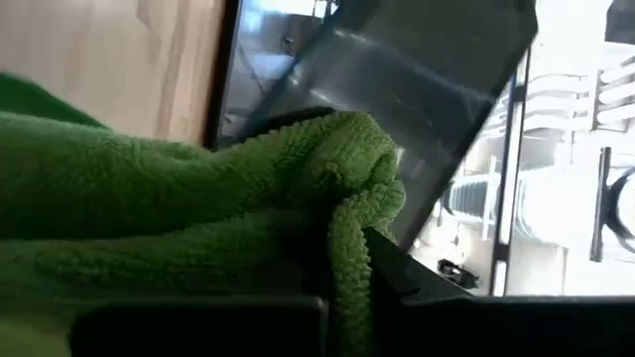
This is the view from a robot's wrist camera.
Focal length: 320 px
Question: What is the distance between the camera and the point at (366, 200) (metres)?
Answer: 0.09 m

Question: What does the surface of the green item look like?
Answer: Fuzzy and bumpy, like terry cloth

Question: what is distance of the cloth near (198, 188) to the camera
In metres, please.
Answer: 0.09 m

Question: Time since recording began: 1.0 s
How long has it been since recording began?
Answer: It has been 1.0 s since recording began.

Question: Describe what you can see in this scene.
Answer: A bunched green cloth is close to the camera, with the dark gripper at the bottom edge. Behind it are a dark, shiny panel and a light wood-look surface. On the right is a brightly lit area with white racks or bars, partly washed out by glare.

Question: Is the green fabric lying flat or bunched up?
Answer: The green fabric is bunched up in folds.

